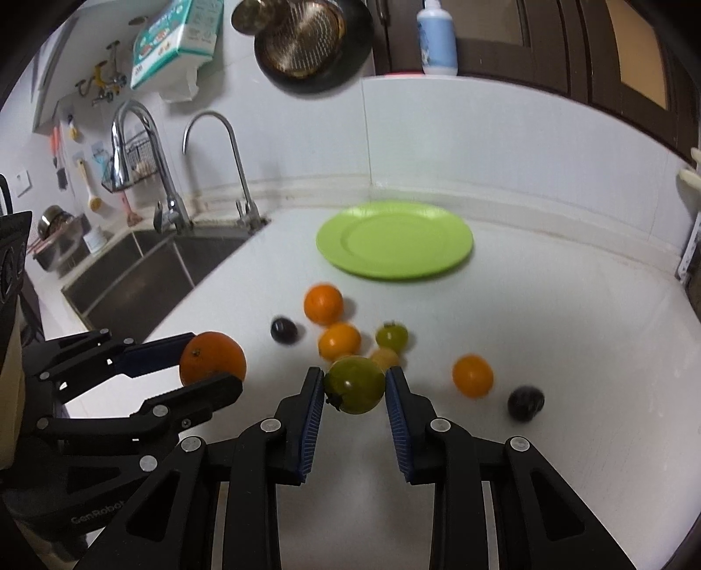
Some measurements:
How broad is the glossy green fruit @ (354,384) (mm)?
about 26 mm
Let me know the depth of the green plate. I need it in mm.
about 383 mm
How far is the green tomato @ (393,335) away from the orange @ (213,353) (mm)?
about 143 mm
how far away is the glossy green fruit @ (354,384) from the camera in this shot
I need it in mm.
about 109 mm
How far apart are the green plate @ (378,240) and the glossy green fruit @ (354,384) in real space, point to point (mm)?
about 302 mm
